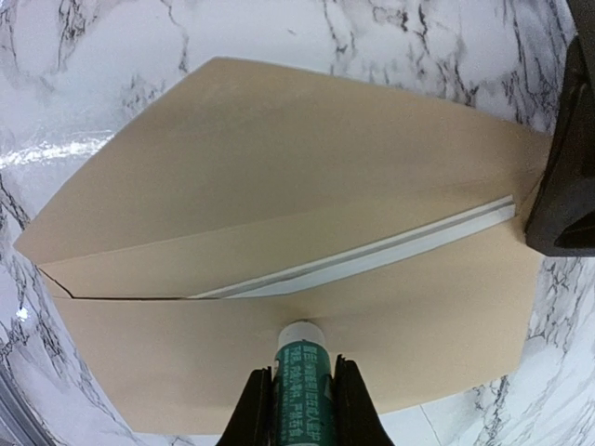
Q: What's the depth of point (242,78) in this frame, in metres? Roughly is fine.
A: 0.09 m
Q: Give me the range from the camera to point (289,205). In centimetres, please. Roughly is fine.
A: 10 cm
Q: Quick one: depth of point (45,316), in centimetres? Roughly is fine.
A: 12 cm
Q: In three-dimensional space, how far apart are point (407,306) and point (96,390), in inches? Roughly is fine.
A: 6 in
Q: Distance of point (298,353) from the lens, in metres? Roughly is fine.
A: 0.10 m
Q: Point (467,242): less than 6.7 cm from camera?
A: No
